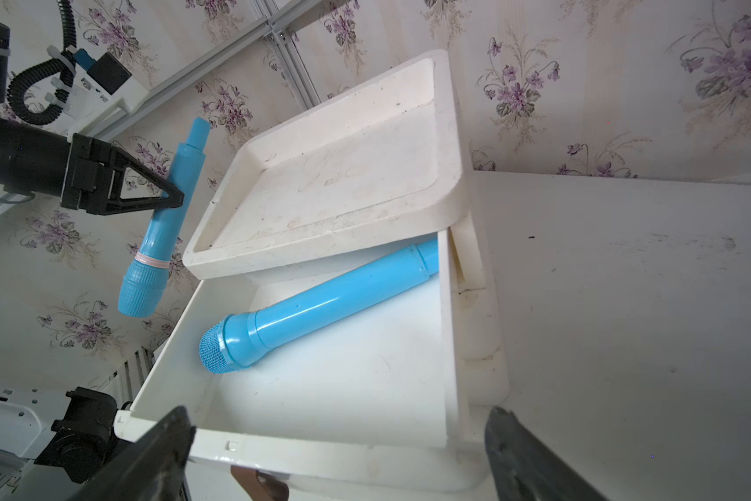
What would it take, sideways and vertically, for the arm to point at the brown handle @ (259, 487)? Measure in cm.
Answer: left 4.2, then down 9.6
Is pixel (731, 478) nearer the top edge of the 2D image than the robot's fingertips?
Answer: no
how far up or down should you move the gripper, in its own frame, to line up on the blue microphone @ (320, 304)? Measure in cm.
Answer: down 6.0
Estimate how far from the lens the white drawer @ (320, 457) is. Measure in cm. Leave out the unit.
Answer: 13.8
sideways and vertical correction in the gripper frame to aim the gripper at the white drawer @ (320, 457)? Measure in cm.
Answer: left 0.7, then down 5.3
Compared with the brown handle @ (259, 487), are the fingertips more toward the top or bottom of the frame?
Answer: top
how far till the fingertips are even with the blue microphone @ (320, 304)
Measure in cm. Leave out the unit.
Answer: 14.7
